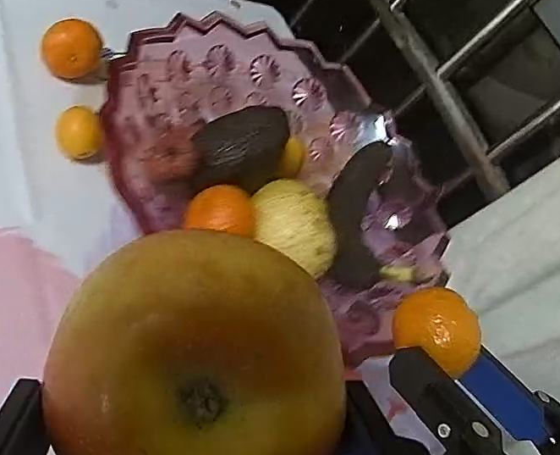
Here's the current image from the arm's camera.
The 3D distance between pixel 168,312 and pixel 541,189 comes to 37 cm.
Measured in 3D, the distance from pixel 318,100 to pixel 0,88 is 26 cm.
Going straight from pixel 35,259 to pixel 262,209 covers 14 cm.
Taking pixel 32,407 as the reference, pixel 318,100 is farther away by 35 cm.
